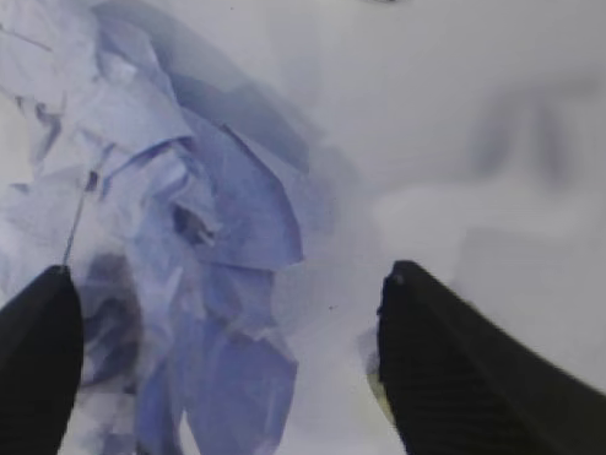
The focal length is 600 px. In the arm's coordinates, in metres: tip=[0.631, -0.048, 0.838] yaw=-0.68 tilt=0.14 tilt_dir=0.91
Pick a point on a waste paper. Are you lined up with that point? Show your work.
Waste paper: at (152, 250)
Spot straight below the gripper: (226, 263)
Offset right in the image ≈ -0.013 m
Offset up in the image ≈ 0.015 m
Image right, in the arm's axes = (cos(yaw), sin(yaw)) = (cos(-0.68), sin(-0.68)) = (0.778, -0.629)
Image up, in the arm's axes = (-sin(yaw), cos(yaw)) = (0.629, 0.778)
Move = offset right * image right + offset up * image up = -0.013 * (0.778, -0.629) + 0.015 * (0.629, 0.778) = (-0.001, 0.020) m
Goal = tip + move = (0.631, -0.048) + (-0.001, 0.020) = (0.630, -0.028) m
Length of the move = sqrt((-0.001)^2 + 0.020^2) = 0.02002 m
Lined up (within 0.02 m)? 0.02002 >= 0.02, so no
